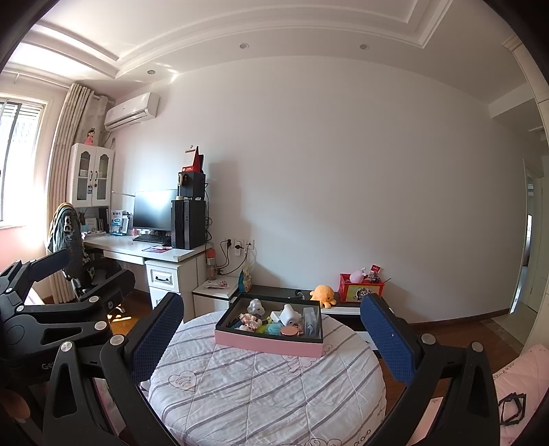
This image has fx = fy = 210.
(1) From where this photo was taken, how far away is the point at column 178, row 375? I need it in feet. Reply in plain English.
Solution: Seen from the camera, the point at column 178, row 375 lies at a depth of 1.2 ft.
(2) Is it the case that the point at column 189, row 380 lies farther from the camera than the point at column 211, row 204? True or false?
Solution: false
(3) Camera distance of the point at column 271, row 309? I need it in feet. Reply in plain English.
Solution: The point at column 271, row 309 has a depth from the camera of 2.3 ft.
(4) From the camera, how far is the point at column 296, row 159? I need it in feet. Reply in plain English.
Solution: Seen from the camera, the point at column 296, row 159 lies at a depth of 5.4 ft.
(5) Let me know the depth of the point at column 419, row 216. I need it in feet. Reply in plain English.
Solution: In camera coordinates, the point at column 419, row 216 has a depth of 4.9 ft.
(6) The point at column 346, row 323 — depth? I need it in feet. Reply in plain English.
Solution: The point at column 346, row 323 appears at a camera distance of 4.3 ft.
